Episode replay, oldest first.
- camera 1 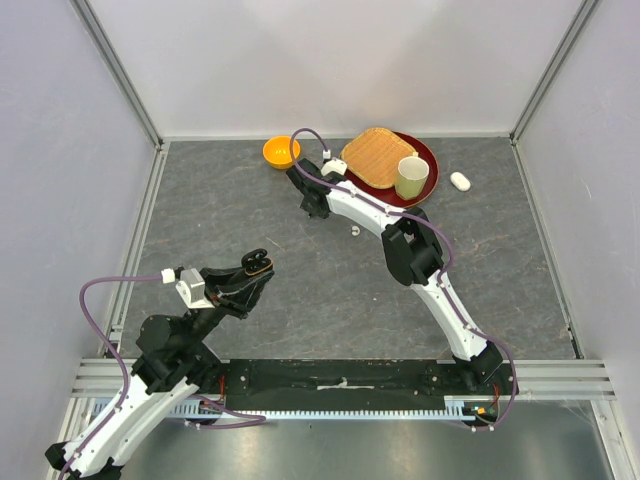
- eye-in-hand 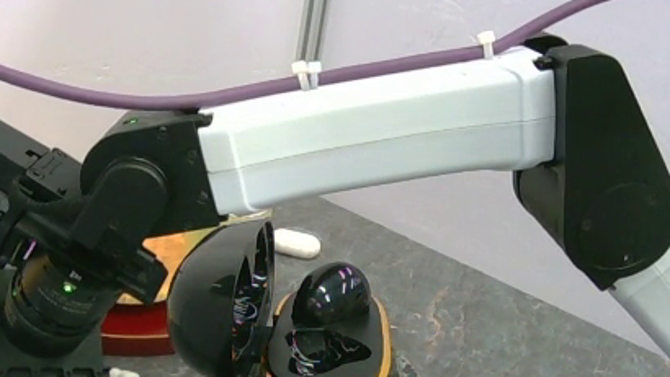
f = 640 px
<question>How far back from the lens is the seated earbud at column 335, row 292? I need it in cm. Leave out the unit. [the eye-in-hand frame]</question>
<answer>13</answer>
